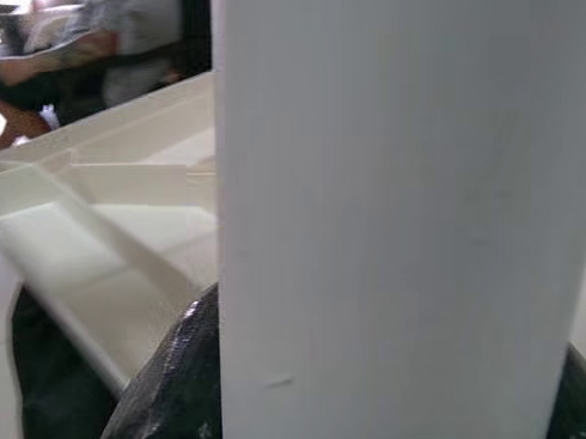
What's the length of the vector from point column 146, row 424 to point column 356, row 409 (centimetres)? 2.5
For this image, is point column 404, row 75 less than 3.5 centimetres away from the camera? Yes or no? no
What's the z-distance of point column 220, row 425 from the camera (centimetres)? 5.9
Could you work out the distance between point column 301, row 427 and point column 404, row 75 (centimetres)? 4.0
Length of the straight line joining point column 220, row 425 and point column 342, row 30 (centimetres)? 4.7
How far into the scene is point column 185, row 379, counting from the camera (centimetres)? 6.0
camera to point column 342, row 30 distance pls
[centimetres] 4.8
